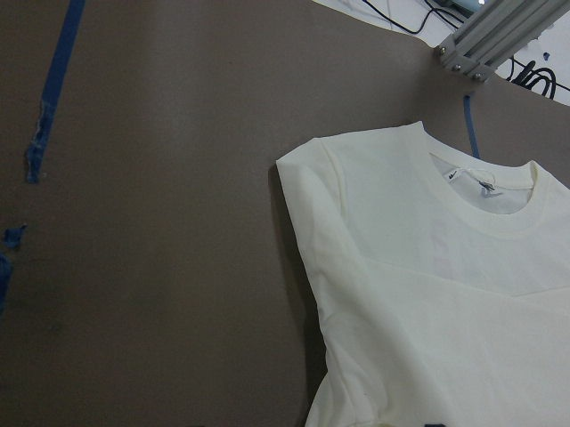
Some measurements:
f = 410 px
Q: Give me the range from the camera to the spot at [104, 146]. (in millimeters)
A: 277
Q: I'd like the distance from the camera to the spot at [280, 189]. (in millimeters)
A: 325
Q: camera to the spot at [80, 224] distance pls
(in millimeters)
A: 251
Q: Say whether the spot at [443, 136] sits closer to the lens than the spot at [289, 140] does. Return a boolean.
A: false
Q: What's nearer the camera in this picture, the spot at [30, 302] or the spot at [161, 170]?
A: spot at [30, 302]
